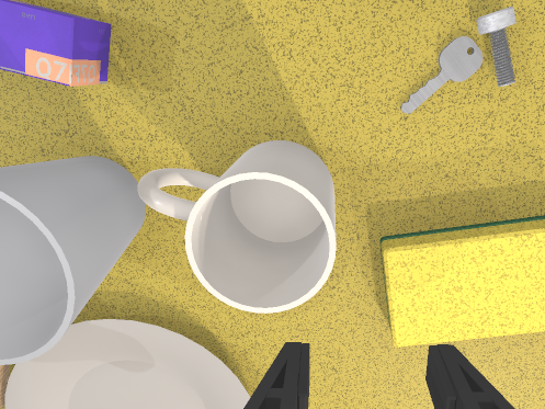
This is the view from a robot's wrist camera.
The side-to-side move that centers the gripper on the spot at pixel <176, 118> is 4.1 inches to the left.
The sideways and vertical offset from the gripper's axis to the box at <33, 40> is 6.2 inches to the left and 3.0 inches up.
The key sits 8.2 inches from the gripper's fingertips.
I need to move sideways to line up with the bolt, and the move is 3.3 inches to the right.
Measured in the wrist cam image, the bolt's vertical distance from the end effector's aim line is 3.0 inches up.
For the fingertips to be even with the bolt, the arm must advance 7.2 inches.
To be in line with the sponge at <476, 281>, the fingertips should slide 3.3 inches to the right.
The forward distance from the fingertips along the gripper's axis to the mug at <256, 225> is 7.5 inches.
